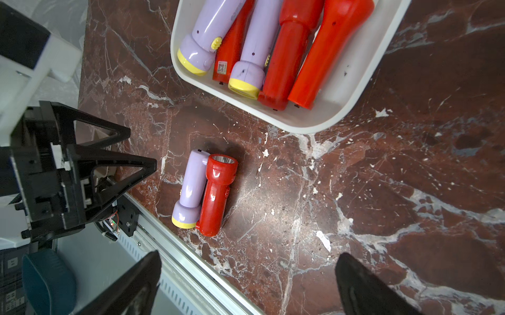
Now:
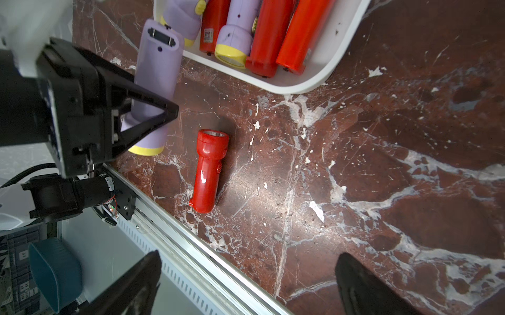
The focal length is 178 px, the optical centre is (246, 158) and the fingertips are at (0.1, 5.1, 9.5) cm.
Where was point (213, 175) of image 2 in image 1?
[220, 199]
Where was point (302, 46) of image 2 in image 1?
[314, 86]
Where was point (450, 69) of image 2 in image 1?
[452, 117]
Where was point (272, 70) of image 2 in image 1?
[284, 104]
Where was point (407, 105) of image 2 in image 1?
[412, 146]
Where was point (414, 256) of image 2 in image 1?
[420, 292]
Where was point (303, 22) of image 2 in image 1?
[316, 64]
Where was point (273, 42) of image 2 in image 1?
[285, 80]
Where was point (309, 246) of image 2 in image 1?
[315, 275]
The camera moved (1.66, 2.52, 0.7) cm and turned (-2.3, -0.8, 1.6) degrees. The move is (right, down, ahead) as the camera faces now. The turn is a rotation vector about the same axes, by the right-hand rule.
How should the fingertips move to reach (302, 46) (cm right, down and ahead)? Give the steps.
Match in image 1: (314, 86)
Lens distortion: small
With the camera's turn undone = (314, 86) rotated by (2.3, 0.8, -1.6) degrees = (316, 75)
Disparity in y = 75 - 46 = 29 px
Pixels from centre = 75 - 158 = -83 px
Depth = (focal length · move down - pixels from centre · move ahead) / disparity = (178 · 2.52 - (-83) · 0.7) / 29 = (448.56 - (-58.1)) / 29 = 506.66 / 29 = 17.5 cm
Right of the camera ≈ 5.5 cm
Down from the camera ≈ -10.3 cm
From the fingertips = (right, down, depth) - fingertips = (5.5, -10.3, 17.5) - (0.1, 5.1, 9.5) = (5.4, -15.4, 8.0) cm
Between the fingers? no
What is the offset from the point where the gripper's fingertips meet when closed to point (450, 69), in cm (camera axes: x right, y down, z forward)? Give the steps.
Match in image 1: (452, 117)
Lens distortion: small, but non-square pixels can throw off triangulation
Depth by eye ≈ 16.1 cm
Right of the camera ≈ 18.6 cm
Down from the camera ≈ -7.5 cm
From the fingertips = (right, down, depth) - fingertips = (18.6, -7.5, 16.1) - (0.1, 5.1, 9.5) = (18.5, -12.6, 6.6) cm
Between the fingers? no
